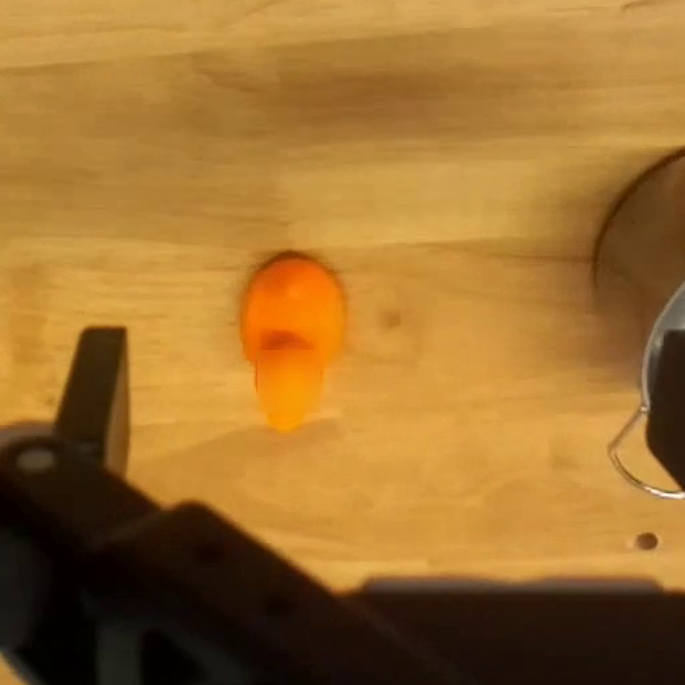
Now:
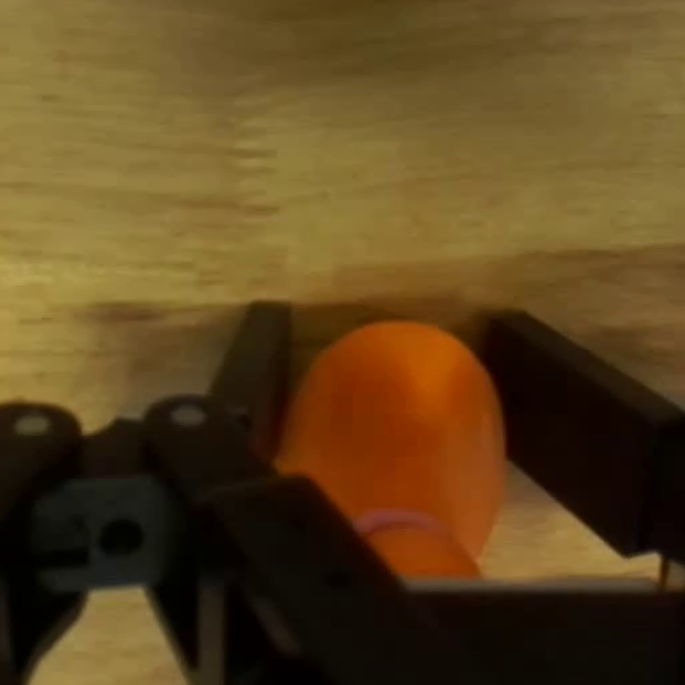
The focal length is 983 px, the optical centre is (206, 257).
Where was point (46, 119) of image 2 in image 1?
[191, 184]
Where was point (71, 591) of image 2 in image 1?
on the gripper
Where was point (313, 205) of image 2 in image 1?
[309, 221]
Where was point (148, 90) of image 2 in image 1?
[236, 172]
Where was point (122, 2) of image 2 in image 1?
[226, 137]
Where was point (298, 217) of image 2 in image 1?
[302, 226]
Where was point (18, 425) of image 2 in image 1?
on the gripper
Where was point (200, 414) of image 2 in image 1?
on the gripper
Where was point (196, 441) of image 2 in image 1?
on the gripper
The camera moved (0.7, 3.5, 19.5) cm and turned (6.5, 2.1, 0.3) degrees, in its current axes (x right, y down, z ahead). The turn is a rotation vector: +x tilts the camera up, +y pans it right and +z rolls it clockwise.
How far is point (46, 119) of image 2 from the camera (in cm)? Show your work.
In image 1: (191, 184)
Lens distortion: small
Without the rotation = (191, 184) rotated by (-6.5, -2.1, -0.3) degrees = (155, 296)
Disparity in y = 296 − 119 = 177 px
Pixels from centre = 296 − 257 = 39 px
Depth = (focal length × move down − pixels from centre × move ahead) / disparity = (983 × 3.5 − 39 × 19.5) / 177 = (3440.5 − 760.5) / 177 = 2680 / 177 = 15.1 cm
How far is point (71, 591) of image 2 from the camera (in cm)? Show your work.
In image 1: it moves with the camera, so can't triangulate
Depth by eye ≈ 11.8 cm
